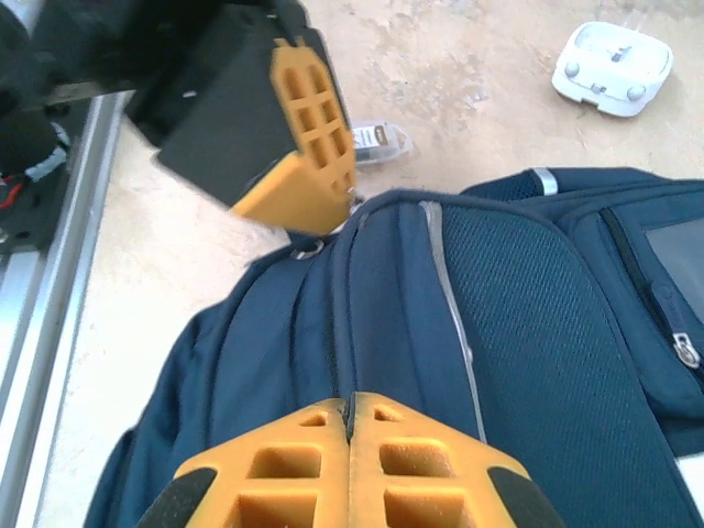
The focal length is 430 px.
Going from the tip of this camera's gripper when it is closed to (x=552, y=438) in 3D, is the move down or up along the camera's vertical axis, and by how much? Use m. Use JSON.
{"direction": "down", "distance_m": 0.033}

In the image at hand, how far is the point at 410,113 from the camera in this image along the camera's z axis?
41.9 centimetres

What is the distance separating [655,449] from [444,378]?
4.33 inches

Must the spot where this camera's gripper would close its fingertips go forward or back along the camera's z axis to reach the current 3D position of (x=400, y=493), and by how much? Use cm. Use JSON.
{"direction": "back", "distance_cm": 3.5}

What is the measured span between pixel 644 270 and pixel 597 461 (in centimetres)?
12.2

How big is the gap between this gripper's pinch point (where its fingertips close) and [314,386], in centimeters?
4.8

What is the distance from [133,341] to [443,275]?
245mm

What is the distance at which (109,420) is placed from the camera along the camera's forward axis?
27.9 centimetres

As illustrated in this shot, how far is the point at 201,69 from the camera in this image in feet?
0.45

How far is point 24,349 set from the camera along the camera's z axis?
305mm

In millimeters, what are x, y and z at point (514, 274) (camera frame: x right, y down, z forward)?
(68, 5, 178)

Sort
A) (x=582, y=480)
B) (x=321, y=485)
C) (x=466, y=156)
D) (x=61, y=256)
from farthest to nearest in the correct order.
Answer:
(x=466, y=156) > (x=61, y=256) > (x=582, y=480) > (x=321, y=485)

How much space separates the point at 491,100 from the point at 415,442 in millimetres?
424

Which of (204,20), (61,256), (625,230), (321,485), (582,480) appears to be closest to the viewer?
(321,485)

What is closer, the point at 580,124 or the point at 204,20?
the point at 204,20

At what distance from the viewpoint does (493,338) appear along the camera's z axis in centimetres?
16.5

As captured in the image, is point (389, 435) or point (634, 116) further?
point (634, 116)

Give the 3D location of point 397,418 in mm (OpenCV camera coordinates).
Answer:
(9, 29, 80)

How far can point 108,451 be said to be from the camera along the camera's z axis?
27.0 cm

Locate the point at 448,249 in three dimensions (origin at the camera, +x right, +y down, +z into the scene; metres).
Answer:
(0.038, -0.005, 0.167)

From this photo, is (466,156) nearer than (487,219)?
No

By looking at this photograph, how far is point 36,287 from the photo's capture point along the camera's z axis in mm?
330

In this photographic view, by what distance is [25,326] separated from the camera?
31.4cm

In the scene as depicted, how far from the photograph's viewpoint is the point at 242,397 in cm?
14.7

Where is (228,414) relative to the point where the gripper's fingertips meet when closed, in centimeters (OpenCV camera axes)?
(-4.2, 1.8, 5.3)

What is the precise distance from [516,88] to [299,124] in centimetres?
37.4

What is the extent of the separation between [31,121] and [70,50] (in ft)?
0.99
